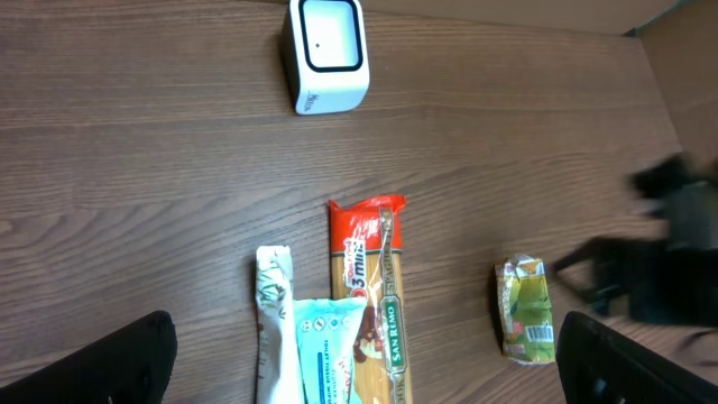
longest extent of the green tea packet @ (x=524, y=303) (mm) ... 134
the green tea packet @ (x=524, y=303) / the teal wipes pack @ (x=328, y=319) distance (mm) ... 247
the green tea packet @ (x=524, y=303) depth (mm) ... 449
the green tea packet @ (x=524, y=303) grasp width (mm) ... 60
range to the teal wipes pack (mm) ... 376
